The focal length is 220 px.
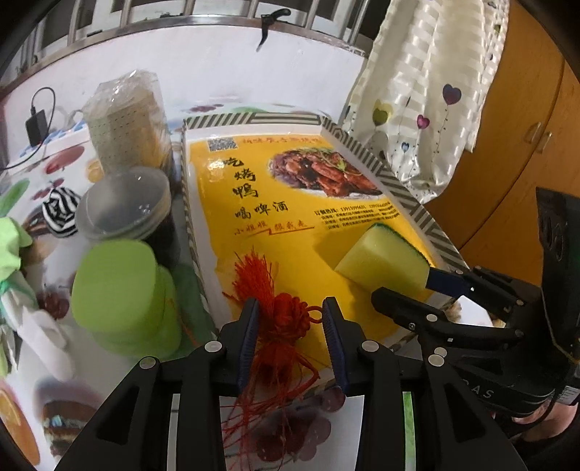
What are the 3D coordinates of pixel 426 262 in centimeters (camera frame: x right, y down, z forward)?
(10.0, 1.2, 14.0)

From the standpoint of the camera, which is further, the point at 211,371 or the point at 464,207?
the point at 464,207

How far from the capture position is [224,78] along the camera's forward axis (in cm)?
37.9

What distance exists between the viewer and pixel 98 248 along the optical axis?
0.08m

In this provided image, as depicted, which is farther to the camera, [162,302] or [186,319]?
[186,319]

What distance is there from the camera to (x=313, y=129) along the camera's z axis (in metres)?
0.33

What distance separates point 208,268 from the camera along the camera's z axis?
6.08 inches

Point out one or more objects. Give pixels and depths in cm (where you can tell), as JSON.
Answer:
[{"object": "shallow box", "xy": [409, 196], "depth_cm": 22.0}, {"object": "wrapped grain jar", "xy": [126, 123], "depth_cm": 10.4}, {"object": "green-lidded tub", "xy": [119, 290], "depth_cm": 7.4}, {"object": "curtain", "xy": [424, 97], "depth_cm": 46.8}, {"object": "clear-lidded dark jar", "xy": [126, 206]}, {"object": "striped black-and-white cloth", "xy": [59, 212]}]

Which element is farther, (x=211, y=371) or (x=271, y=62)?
(x=271, y=62)

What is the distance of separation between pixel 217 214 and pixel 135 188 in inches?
3.20

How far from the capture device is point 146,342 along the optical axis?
8.2cm

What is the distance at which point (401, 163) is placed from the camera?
0.61 meters

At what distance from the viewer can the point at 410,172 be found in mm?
622

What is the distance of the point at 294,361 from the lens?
11.9cm

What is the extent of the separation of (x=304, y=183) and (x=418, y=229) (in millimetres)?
136

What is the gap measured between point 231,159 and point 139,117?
0.14m

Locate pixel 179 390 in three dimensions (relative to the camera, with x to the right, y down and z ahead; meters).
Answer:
(-0.041, 0.053, 0.063)

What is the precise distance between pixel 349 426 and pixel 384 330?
0.248 ft
